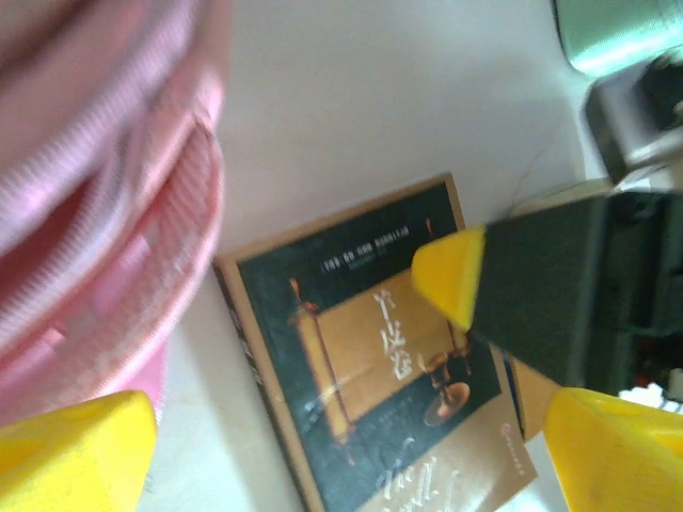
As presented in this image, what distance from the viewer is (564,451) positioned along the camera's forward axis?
8.8 cm

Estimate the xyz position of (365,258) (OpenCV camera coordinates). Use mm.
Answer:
(12, 2, 212)

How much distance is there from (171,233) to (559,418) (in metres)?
0.104

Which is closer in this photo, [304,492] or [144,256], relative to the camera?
[144,256]

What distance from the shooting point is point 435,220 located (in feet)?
0.793

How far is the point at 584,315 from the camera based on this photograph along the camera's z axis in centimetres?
12.4

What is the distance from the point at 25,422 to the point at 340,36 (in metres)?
0.214

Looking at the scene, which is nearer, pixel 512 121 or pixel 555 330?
pixel 555 330

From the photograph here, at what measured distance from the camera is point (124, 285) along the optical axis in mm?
110

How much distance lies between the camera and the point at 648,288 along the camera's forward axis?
4.91 inches

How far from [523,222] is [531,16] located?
28.2 cm

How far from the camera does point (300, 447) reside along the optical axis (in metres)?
0.191

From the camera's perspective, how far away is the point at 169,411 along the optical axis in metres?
0.169

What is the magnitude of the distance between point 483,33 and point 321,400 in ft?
0.877

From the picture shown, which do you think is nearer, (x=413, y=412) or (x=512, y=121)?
(x=413, y=412)

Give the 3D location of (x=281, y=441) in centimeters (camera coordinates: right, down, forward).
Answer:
(-2.8, 8.4, 19.0)

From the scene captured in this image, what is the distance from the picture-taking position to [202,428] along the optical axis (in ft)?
0.581

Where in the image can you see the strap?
[129,244]
